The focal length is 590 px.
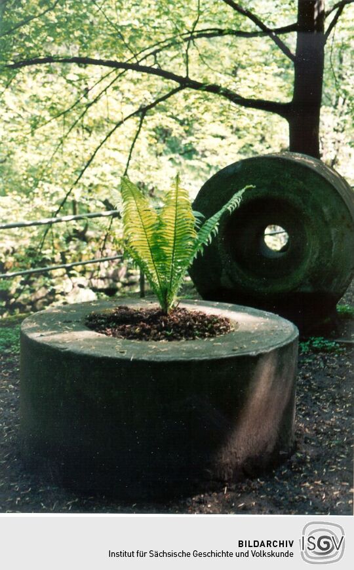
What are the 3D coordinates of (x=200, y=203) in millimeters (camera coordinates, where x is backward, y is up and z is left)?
(-5895, 810, -237)

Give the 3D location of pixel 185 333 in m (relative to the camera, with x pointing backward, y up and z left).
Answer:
(-3.42, -0.28, -0.05)

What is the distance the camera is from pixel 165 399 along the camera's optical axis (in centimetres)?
284

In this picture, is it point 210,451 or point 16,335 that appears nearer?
point 210,451

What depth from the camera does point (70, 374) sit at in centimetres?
296

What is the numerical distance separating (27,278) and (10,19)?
479cm

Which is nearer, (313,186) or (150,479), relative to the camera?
(150,479)

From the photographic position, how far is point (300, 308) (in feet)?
18.4

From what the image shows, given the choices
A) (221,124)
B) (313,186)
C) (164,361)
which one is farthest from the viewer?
(221,124)

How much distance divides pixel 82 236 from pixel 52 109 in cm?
372

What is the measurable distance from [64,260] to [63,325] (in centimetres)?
820

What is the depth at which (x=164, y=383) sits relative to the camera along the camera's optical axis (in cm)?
283

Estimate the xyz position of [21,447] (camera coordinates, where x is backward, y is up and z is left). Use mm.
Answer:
(-3447, -946, 900)

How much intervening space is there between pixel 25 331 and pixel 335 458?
1961 mm

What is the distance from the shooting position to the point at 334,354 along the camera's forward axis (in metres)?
5.26

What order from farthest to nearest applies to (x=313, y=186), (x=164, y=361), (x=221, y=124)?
(x=221, y=124) → (x=313, y=186) → (x=164, y=361)

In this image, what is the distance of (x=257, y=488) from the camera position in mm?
3137

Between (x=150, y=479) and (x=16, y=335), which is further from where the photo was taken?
(x=16, y=335)

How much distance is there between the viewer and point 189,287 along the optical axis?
952 cm

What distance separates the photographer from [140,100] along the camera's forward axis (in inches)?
408

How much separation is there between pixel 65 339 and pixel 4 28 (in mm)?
5268

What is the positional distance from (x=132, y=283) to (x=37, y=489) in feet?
30.2

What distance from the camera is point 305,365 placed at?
5078 millimetres
